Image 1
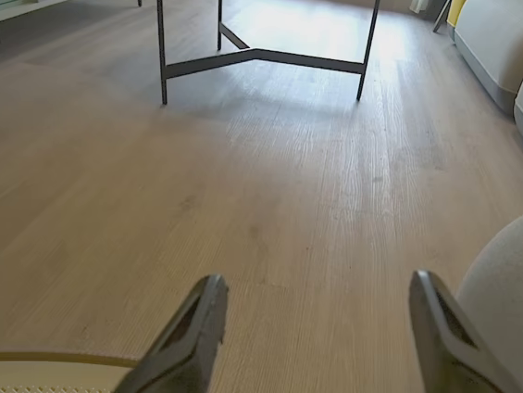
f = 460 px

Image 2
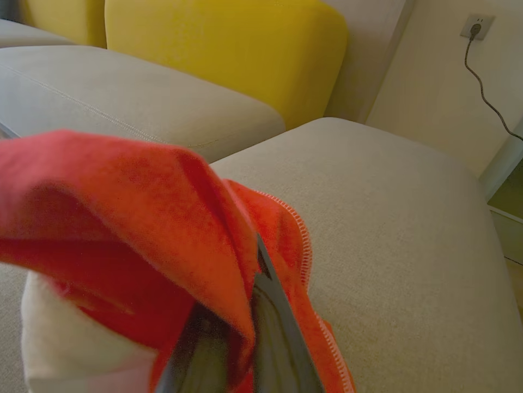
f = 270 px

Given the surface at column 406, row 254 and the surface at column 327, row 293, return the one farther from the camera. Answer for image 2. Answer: the surface at column 406, row 254
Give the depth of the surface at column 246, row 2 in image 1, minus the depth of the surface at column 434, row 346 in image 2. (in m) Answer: 2.76 m
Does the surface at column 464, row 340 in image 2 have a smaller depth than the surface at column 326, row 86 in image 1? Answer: yes
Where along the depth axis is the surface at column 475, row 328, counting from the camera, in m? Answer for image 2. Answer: ~0.24 m
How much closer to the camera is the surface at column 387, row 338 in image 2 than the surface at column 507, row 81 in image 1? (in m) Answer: 1.41 m
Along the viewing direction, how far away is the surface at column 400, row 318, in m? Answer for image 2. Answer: ~0.23 m
